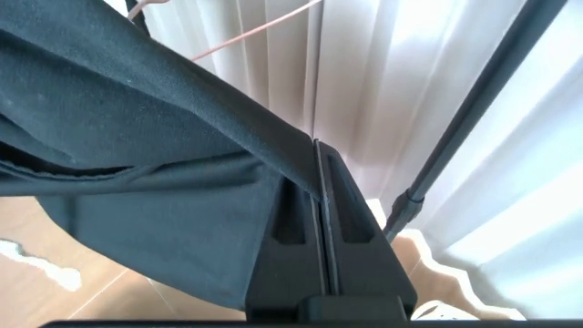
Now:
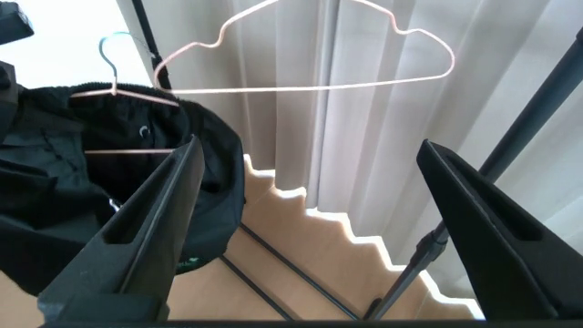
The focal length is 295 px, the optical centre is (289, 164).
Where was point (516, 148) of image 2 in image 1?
[490, 80]
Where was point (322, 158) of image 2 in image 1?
[315, 121]
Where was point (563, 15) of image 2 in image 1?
out of view
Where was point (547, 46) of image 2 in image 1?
out of view
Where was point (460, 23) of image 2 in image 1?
out of view
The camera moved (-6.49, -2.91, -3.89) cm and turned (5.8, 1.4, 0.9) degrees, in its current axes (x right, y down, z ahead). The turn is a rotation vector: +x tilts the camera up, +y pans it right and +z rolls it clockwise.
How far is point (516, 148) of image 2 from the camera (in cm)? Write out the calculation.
Same point in image 1: (490, 80)
Lens distortion: small
Corrected for the turn = (490, 80) rotated by (-5.8, -1.4, -0.9) degrees = (474, 110)
Shift in x = 474 - 516 = -42 px
Pixels from centre = 474 - 289 = 185 px
Depth = (focal length * move right - pixels from centre * move ahead) / shift = (295 * (-6.49) - 185 * (-3.89)) / (-42) = (-1914.55 - (-719.65)) / (-42) = -1194.9 / (-42) = 28.5 cm
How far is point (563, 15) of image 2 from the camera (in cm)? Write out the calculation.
Same point in image 1: out of view, so can't triangulate
Depth by eye: about 47.8 cm
